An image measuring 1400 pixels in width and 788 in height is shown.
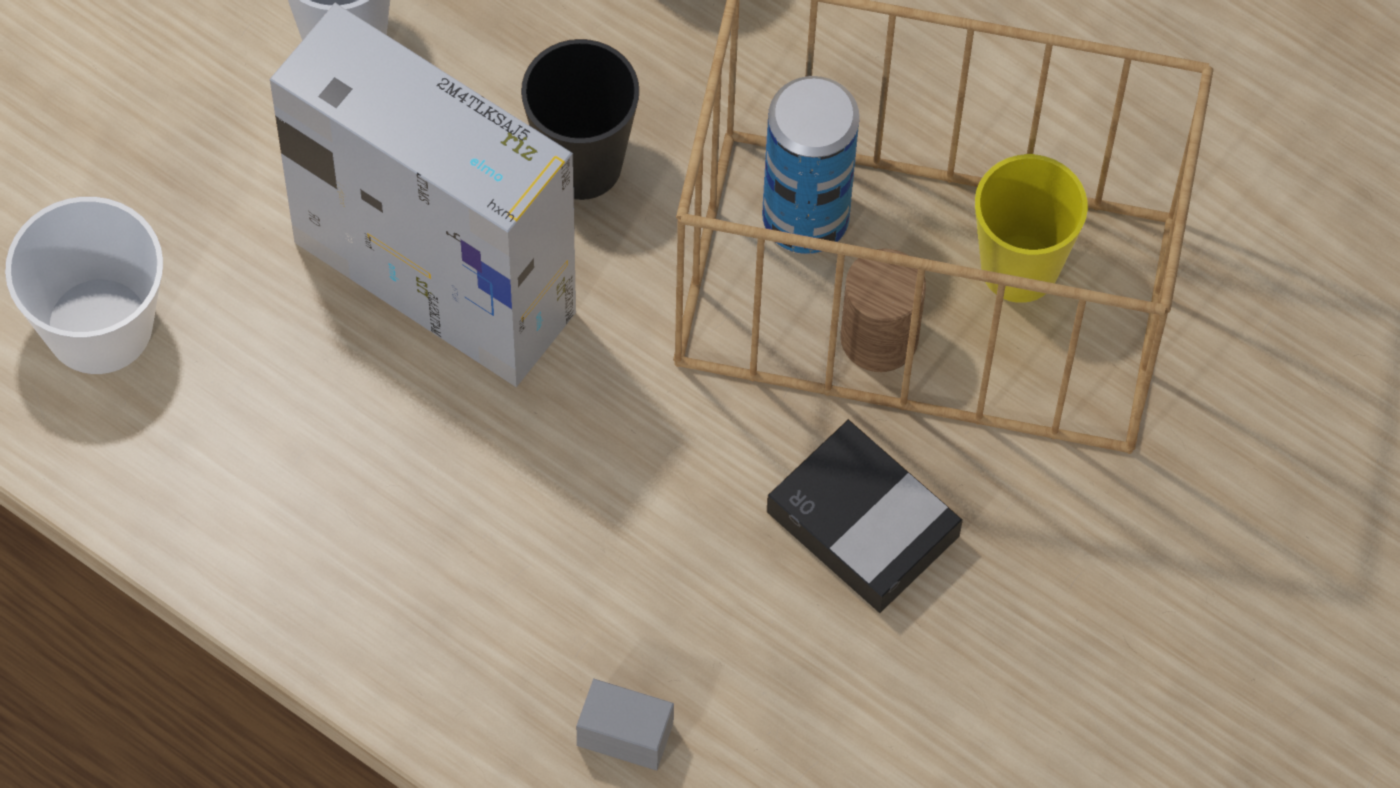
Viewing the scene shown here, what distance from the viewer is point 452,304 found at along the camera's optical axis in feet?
8.454

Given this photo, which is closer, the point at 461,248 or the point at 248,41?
the point at 461,248

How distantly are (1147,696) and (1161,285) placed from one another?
25.6 cm

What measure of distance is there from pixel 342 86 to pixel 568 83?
21.4 cm

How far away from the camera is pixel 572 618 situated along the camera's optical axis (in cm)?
256.0

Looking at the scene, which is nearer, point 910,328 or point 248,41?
point 910,328

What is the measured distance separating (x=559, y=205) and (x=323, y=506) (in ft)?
0.798

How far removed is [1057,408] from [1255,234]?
7.56 inches

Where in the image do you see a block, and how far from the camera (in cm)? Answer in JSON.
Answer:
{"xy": [625, 724], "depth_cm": 249.7}

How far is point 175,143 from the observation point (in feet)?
8.814

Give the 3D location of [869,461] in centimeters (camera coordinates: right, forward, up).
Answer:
(9.9, 257.5, -3.9)

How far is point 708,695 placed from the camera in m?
2.541

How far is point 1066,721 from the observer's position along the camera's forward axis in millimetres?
2538

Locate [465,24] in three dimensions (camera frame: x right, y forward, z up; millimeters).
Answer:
(-145, 2724, 228)

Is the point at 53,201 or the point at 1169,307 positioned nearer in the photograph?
the point at 1169,307

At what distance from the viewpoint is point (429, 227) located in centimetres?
250.2

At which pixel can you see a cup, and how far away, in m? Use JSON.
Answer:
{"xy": [1028, 220], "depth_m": 2.650}

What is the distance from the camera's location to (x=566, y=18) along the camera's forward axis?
8.948 ft

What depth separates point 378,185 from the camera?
250.0cm
